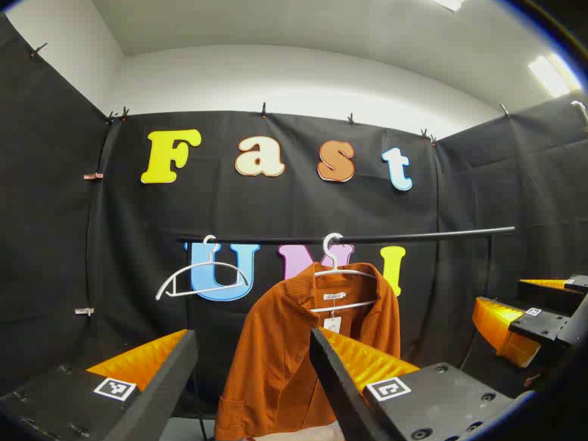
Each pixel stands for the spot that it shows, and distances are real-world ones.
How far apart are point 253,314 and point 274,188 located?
771 mm

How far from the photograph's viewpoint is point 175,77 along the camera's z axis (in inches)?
62.15

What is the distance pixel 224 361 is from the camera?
91.6 centimetres

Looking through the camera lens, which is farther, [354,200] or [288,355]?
[354,200]

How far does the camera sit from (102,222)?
875 mm

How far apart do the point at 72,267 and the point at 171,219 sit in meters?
0.537

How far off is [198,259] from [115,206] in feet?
1.649

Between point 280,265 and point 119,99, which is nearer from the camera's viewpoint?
point 280,265

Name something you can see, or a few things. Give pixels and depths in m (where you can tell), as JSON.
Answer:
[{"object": "rust-orange corduroy shirt", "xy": [292, 352], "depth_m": 0.466}, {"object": "empty white hanger", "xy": [201, 277]}, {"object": "black rail", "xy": [413, 237], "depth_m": 0.497}]

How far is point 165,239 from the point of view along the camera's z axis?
97.1 cm

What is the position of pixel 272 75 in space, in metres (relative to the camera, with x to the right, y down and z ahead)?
(-0.122, -1.412, 1.724)

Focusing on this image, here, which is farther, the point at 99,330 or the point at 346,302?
the point at 99,330

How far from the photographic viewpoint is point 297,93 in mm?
1712

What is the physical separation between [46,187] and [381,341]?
125.9 centimetres

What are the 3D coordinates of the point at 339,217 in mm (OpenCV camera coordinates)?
(223, -16, 1168)

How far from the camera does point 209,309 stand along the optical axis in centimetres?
94.5

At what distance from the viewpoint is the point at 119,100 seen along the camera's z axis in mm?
1457

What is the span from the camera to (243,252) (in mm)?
1028
